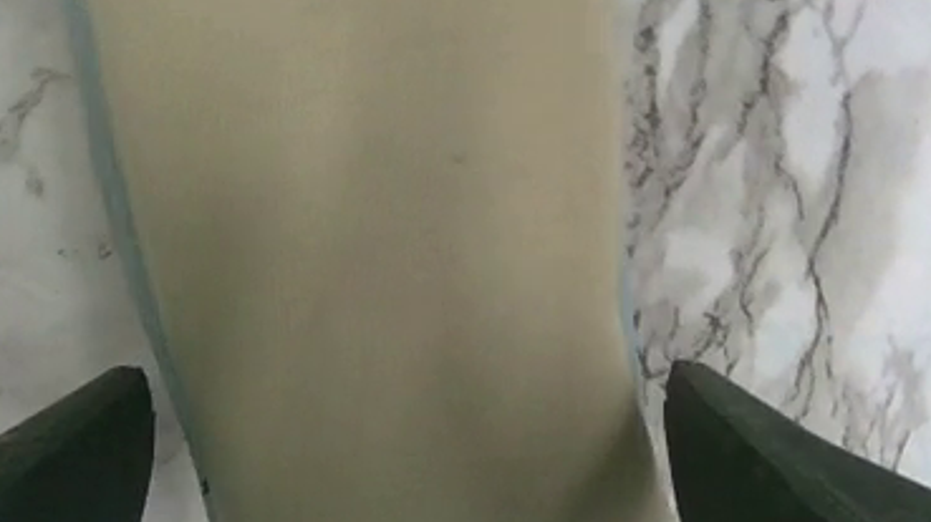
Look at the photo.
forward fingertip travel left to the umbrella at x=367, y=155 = 0.7 cm
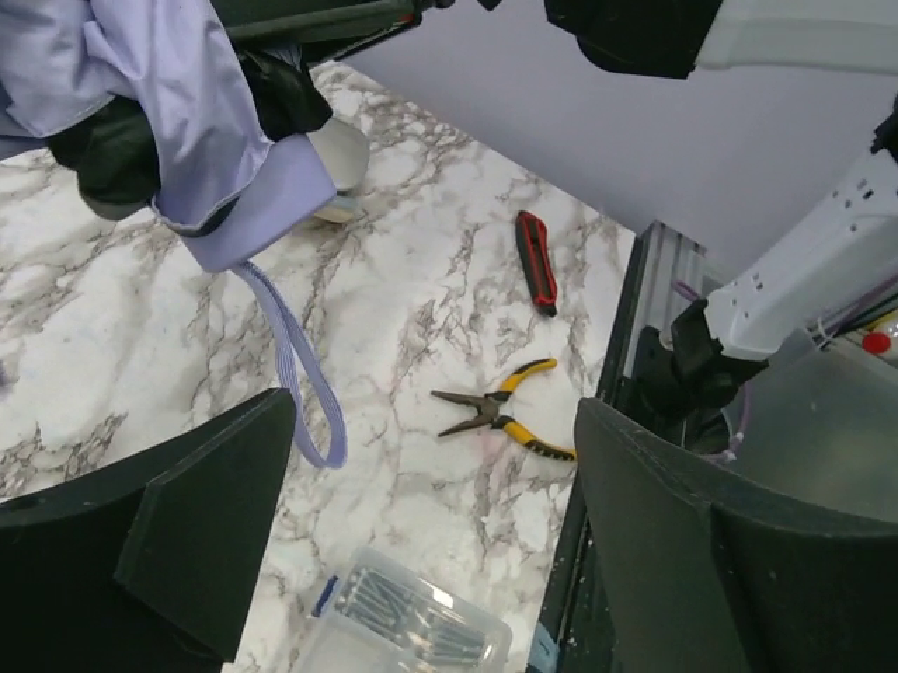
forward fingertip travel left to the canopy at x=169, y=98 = 3.8 cm
